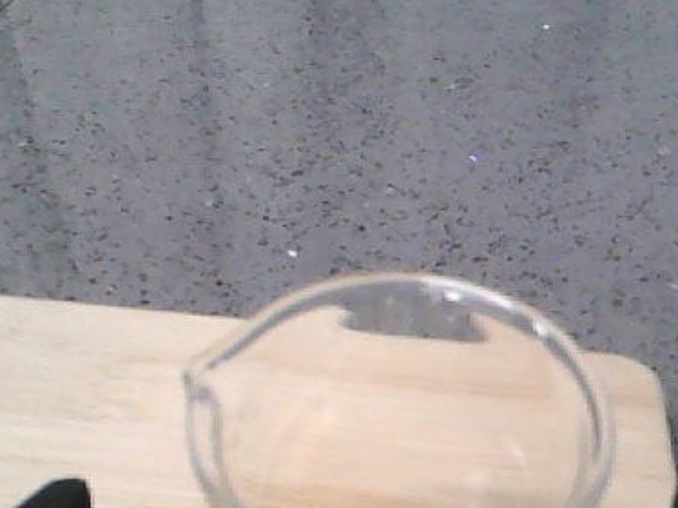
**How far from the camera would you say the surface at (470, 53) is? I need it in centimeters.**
It's about 38.0 cm away.

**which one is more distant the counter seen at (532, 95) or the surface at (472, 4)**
the surface at (472, 4)

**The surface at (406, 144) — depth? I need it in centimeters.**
Around 31.5 cm.

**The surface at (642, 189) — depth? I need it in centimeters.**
Close to 28.8 cm.

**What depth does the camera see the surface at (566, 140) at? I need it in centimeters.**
Approximately 31.6 cm.

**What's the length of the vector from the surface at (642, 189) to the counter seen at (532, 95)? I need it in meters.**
Estimated: 0.074 m.

